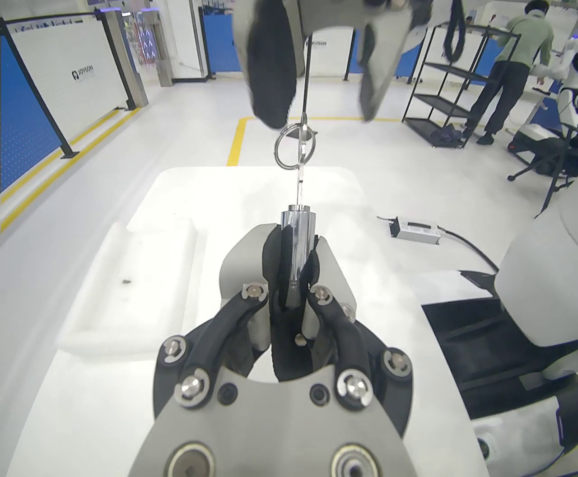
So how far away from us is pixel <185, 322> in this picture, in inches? 13.7 inches
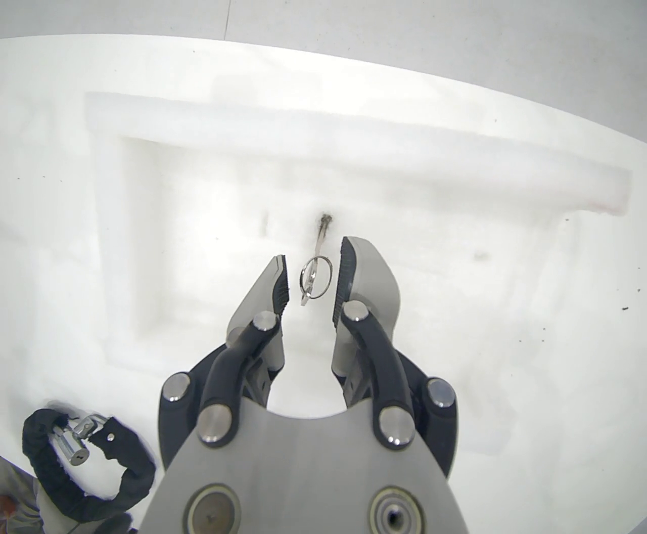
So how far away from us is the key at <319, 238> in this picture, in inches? 6.0 inches
